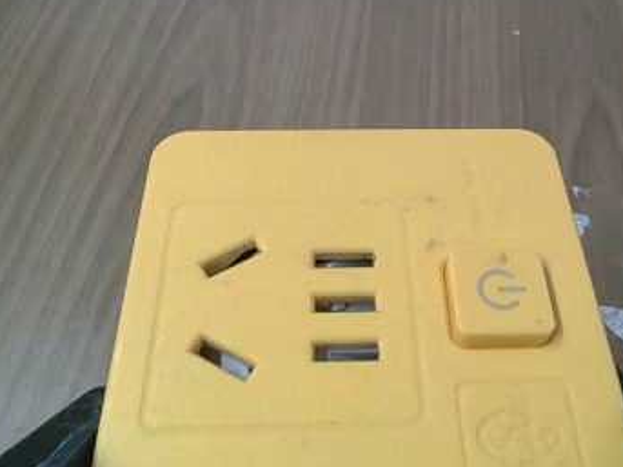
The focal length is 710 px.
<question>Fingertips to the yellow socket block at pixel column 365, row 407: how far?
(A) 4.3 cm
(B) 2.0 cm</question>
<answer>(B) 2.0 cm</answer>
